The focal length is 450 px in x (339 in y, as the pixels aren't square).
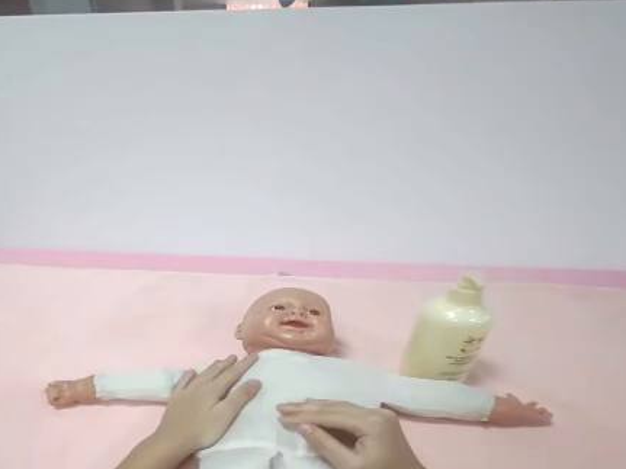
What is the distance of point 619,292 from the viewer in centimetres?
86.6

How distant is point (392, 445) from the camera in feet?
0.99

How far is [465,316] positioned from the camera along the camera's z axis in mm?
482

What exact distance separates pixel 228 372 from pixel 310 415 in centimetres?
13.6

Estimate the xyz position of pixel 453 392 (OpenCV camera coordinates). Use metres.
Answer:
(0.146, 0.209, 0.451)

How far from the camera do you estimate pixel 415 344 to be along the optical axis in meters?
0.50

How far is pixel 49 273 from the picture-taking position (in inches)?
30.38

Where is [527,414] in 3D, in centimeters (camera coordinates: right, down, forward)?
(22.5, 24.3, 46.1)

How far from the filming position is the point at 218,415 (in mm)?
362

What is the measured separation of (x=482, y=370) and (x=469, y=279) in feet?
0.60

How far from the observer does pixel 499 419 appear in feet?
1.48

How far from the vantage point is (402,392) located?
1.457 ft

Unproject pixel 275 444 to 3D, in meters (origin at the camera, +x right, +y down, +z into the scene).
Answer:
(-0.026, 0.216, 0.321)

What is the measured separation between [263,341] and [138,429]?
0.18m

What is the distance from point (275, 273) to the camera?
0.85 metres
